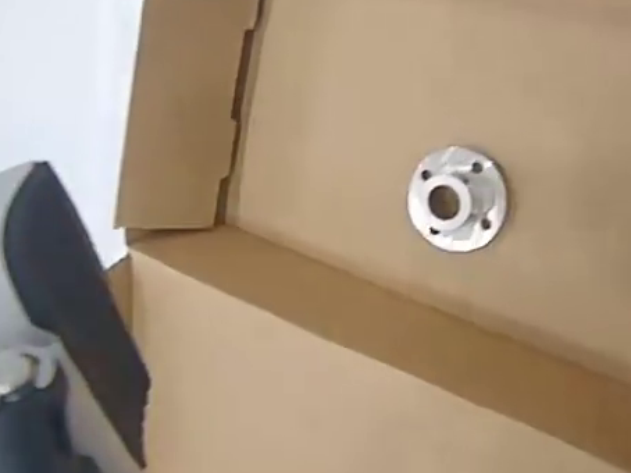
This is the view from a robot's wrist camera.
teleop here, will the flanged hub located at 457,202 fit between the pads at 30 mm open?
nope
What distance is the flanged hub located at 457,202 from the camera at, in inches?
13.2
